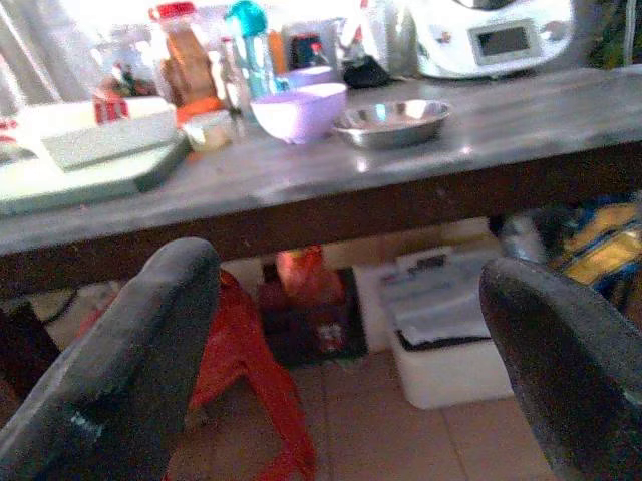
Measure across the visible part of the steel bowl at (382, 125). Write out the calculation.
Real size ≈ 12.9 cm
Edge pixels: (335, 131), (444, 119)
Apparent size = √((444 − 335)² + (131 − 119)²) = 110 px
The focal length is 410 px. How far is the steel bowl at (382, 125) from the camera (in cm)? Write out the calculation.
Depth = focal length × real size / apparent size = 410 × 12.9 / 110 = 48.1 cm
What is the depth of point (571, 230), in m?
0.959
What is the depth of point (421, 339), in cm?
83.8
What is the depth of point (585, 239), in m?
0.893
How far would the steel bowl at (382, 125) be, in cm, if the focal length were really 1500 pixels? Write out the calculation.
Depth = focal length × real size / apparent size = 1500 × 12.9 / 110 = 175.9 cm
